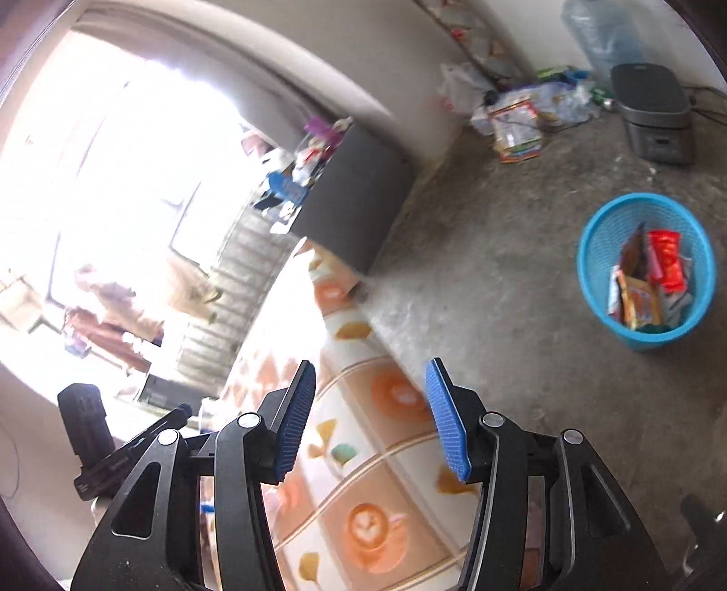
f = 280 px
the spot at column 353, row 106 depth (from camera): 104.4 cm
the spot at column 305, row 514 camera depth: 22.1 cm
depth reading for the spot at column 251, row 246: 230.3 cm
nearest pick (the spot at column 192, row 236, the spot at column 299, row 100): The spot at column 299, row 100
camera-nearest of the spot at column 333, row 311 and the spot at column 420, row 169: The spot at column 333, row 311
